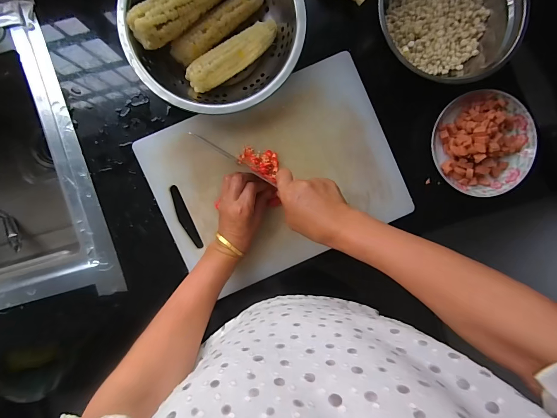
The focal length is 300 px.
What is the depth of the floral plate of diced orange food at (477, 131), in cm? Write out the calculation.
Opposite edges: (485, 89), (485, 198)
Actual span ≈ 18.2 cm
Apparent span = 198 - 89 = 109 px
Distance from the camera = focal length · actual span / apparent span = 300 · 18.2 / 109 = 50.1 cm
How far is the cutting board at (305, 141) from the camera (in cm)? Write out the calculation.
Opposite edges: (167, 226), (383, 132)
Actual span ≈ 39.0 cm
Apparent span = √((383 - 167)² + (226 - 132)²) = 236 px
Distance from the camera = focal length · actual span / apparent span = 300 · 39.0 / 236 = 49.6 cm
